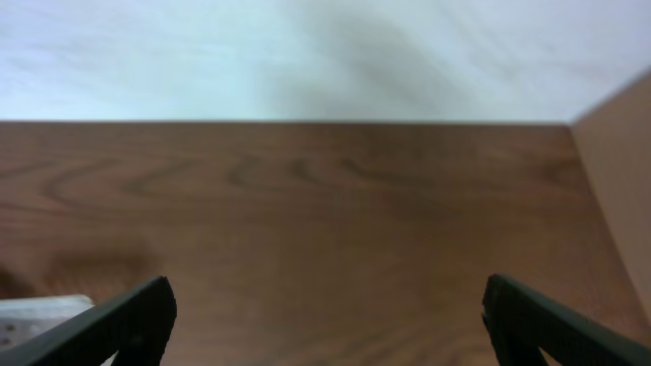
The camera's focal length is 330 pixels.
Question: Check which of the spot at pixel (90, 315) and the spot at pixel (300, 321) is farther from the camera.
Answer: Depth comparison of the spot at pixel (90, 315) and the spot at pixel (300, 321): the farther is the spot at pixel (300, 321).

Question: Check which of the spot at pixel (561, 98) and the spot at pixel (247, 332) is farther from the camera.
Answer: Depth comparison of the spot at pixel (561, 98) and the spot at pixel (247, 332): the farther is the spot at pixel (561, 98).

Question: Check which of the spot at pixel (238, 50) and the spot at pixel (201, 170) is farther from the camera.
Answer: Depth comparison of the spot at pixel (238, 50) and the spot at pixel (201, 170): the farther is the spot at pixel (201, 170).

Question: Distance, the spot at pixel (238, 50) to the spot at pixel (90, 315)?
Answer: Taking depth into account, the spot at pixel (238, 50) and the spot at pixel (90, 315) are 35.5 centimeters apart.

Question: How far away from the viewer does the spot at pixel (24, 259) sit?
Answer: The spot at pixel (24, 259) is at a depth of 40.7 centimeters.

